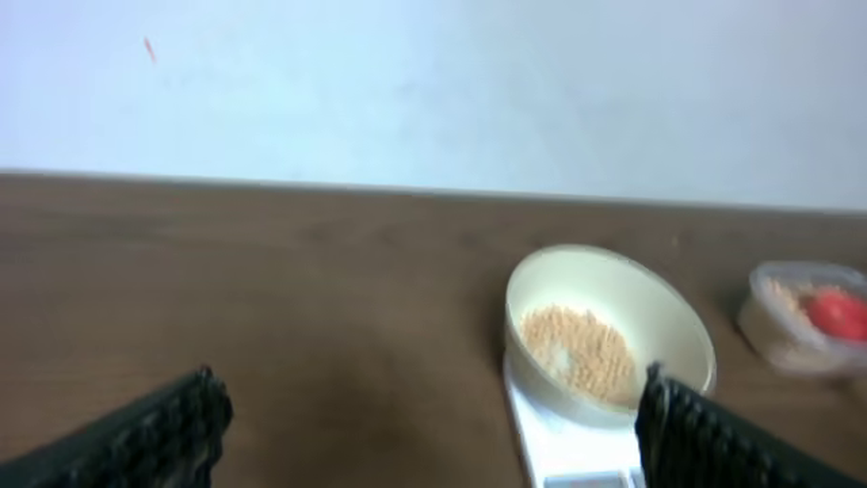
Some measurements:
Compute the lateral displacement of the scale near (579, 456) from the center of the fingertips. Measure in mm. Right by 113 millimeters.
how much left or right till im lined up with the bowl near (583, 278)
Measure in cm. Right by 14.1 centimeters.
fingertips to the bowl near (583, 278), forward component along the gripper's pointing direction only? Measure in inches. 11.7 inches.
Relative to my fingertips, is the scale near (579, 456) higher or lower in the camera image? Lower.
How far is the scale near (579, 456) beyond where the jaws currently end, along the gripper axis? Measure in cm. 16.8 centimeters.
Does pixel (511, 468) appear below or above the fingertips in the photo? Below.
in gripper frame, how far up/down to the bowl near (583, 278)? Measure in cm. Down by 14.4 centimeters.
